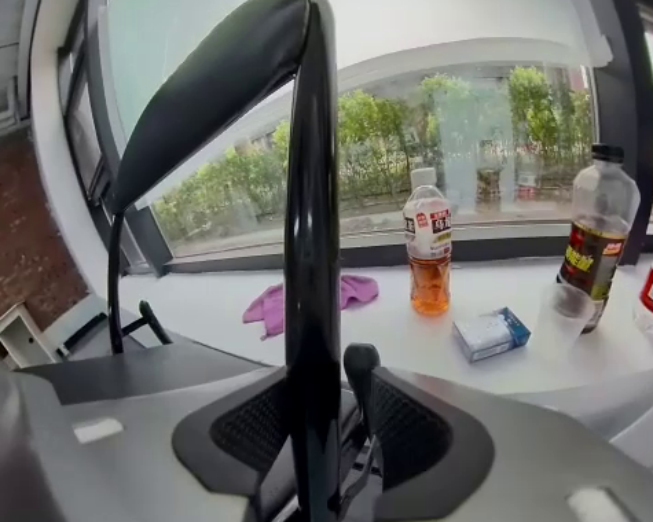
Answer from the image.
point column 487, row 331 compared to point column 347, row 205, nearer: point column 487, row 331
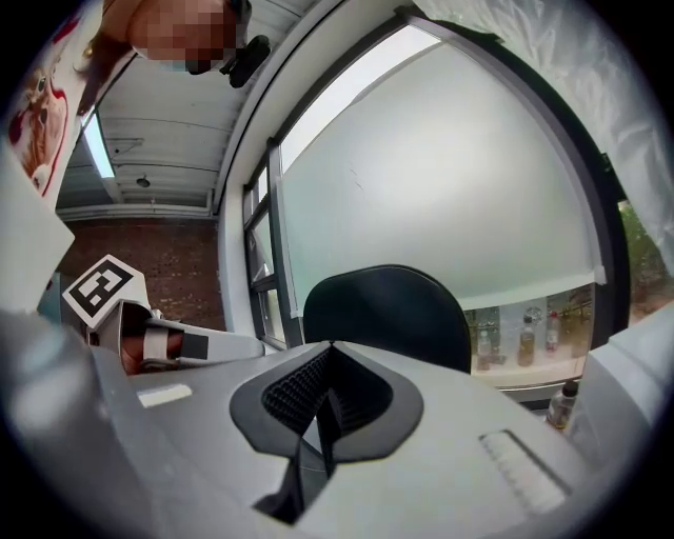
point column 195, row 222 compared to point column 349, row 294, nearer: point column 349, row 294
